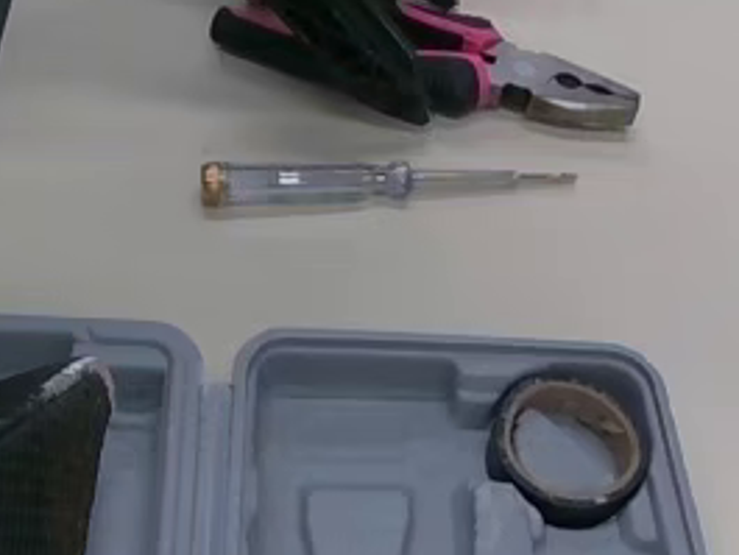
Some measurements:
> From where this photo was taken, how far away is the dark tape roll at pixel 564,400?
Around 304 mm.
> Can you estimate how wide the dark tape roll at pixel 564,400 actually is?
I'd say 42 mm.
